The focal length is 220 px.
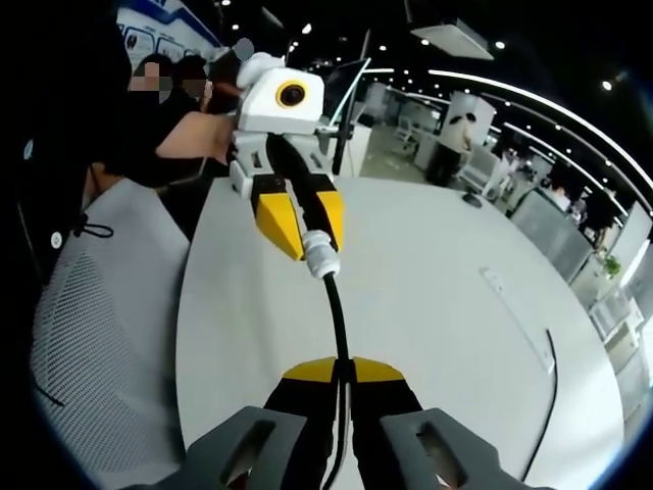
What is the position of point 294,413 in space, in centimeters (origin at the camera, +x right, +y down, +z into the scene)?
(-1.4, 5.5, 5.8)

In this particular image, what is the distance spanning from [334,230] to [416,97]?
5.754 meters

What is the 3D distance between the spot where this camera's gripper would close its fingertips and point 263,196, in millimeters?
113

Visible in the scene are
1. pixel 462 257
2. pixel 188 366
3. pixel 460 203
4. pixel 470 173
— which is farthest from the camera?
pixel 470 173

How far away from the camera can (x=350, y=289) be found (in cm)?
31.5

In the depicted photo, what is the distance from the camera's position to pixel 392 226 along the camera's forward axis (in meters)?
0.474

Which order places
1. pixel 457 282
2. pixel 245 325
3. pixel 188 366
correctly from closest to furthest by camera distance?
1. pixel 188 366
2. pixel 245 325
3. pixel 457 282

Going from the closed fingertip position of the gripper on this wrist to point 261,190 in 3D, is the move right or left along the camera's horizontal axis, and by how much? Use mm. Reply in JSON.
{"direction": "left", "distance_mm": 54}

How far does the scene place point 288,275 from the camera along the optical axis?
31.4cm

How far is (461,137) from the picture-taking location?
8.695 feet

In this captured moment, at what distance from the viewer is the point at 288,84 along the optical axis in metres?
0.136

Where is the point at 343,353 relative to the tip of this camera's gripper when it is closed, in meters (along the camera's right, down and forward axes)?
(0.000, -0.008, -0.017)

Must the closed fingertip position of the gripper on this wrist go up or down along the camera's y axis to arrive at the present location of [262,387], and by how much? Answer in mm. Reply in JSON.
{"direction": "down", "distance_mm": 79}

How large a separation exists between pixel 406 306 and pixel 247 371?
236 mm

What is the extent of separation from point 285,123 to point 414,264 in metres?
0.326

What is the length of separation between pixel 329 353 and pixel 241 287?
14.9 centimetres

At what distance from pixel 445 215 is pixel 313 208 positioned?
0.561m

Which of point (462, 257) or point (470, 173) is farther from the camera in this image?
point (470, 173)

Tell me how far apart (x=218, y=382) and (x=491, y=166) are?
2975 mm

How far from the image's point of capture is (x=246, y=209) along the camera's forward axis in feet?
1.385

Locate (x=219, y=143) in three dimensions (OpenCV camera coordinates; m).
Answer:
(-0.137, -0.131, 0.206)

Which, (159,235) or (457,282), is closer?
(159,235)

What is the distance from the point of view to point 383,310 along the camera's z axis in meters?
0.296

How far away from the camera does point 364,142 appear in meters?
1.805

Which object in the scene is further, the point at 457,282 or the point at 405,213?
the point at 405,213

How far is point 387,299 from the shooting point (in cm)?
31.3

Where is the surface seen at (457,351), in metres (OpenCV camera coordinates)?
(0.178, 0.143, 0.256)
